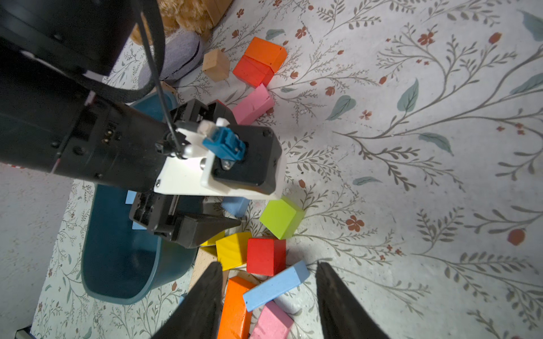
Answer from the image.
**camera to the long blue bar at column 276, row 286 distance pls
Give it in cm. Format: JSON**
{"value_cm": 17.0}

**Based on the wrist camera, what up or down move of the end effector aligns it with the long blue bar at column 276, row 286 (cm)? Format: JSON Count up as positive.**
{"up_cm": -7.9}

